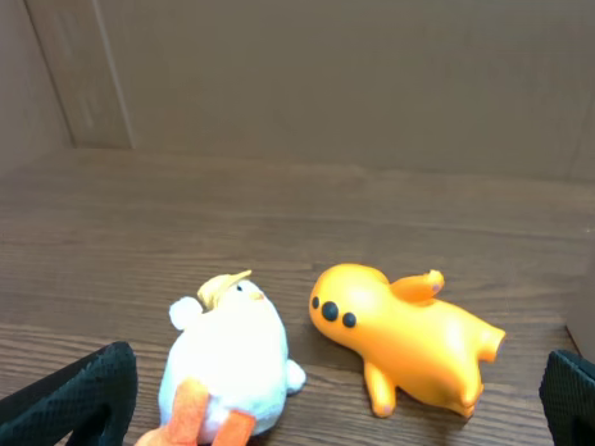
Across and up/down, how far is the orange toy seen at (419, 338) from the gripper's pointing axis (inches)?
1.9 inches right and 4.4 inches down.
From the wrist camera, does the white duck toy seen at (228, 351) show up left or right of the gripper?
Left.
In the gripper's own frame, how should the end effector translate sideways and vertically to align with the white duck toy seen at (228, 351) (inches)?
2.5 inches left and 3.9 inches down.
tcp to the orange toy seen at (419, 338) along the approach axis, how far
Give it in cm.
~12.9 centimetres.
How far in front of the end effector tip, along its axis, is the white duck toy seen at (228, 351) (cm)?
~10.6 centimetres.
